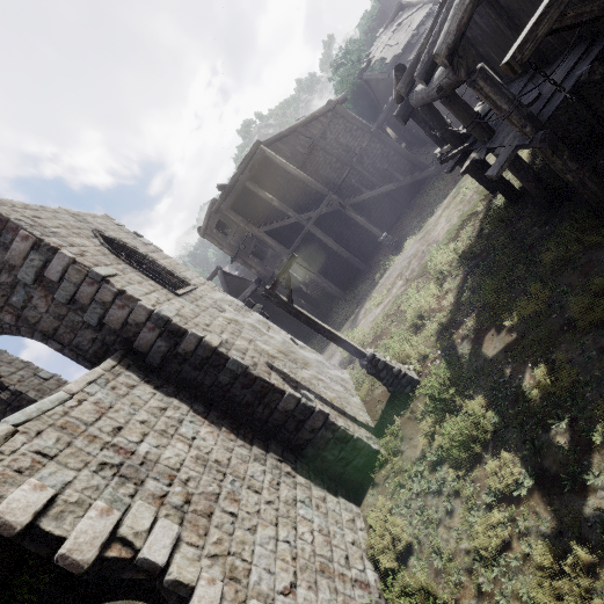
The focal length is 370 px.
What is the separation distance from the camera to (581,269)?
794 cm

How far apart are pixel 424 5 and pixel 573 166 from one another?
72.3 ft

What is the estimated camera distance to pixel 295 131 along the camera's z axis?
2524cm

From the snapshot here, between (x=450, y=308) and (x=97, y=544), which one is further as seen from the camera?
(x=450, y=308)

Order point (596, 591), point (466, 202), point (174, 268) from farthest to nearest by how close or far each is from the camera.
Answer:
point (466, 202)
point (174, 268)
point (596, 591)

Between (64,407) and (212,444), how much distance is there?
2.86 m

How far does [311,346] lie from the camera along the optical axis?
2412 cm

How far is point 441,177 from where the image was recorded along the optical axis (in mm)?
23062

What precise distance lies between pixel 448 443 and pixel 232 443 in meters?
4.84

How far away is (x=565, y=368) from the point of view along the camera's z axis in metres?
6.70

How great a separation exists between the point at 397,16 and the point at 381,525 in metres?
29.9

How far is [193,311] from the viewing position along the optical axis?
34.4ft

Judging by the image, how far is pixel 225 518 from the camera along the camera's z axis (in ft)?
20.4

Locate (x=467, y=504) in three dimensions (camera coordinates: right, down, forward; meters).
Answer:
(3.15, 3.84, 6.82)

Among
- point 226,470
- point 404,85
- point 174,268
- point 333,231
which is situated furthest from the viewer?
point 333,231

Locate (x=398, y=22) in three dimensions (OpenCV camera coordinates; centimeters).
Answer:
(628, -1806, 2421)

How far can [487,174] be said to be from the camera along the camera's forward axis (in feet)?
28.8

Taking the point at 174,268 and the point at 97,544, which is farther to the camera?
the point at 174,268

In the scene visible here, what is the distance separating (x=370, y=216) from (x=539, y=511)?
73.6 feet

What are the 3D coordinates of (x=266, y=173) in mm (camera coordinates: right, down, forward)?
(-2408, -8837, 25844)

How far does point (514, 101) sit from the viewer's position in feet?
24.4

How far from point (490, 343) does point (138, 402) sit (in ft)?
27.3
